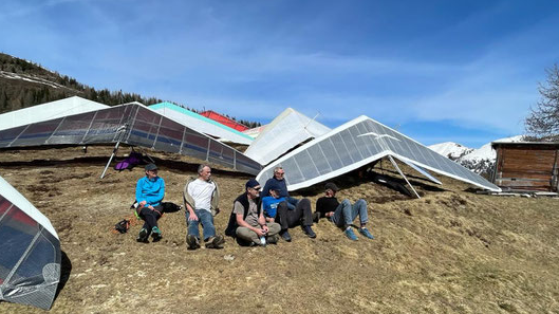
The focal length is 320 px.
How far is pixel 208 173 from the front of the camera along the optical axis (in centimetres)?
641

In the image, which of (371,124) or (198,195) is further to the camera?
(371,124)

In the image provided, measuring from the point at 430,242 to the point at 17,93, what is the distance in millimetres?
74693

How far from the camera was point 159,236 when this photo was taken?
233 inches

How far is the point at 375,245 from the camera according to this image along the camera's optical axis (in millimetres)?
6831

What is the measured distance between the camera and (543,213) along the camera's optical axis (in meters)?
11.6

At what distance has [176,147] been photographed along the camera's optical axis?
11715mm

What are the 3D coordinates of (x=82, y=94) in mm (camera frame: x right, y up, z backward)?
(-44404, 13999, -69863)

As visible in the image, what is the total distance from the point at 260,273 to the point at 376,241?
3.16 metres

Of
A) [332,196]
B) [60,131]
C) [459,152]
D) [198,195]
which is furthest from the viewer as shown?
[459,152]

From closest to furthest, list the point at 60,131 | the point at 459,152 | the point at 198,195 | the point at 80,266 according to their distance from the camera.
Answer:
the point at 80,266, the point at 198,195, the point at 60,131, the point at 459,152

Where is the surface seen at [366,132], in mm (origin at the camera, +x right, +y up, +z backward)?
(2983, 832, -11389)

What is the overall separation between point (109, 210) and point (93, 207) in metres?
0.51

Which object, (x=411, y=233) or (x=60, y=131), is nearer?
(x=411, y=233)

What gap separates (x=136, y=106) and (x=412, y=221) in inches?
366

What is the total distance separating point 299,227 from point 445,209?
5.09 meters

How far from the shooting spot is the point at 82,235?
18.9 ft

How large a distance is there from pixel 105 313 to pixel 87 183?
24.0ft

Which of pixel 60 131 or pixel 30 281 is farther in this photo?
pixel 60 131

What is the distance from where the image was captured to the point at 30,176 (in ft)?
33.1

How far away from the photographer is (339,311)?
13.7ft

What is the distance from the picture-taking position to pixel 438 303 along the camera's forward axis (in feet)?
16.0

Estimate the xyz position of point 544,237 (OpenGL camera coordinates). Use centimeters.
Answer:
(745, -228, -944)
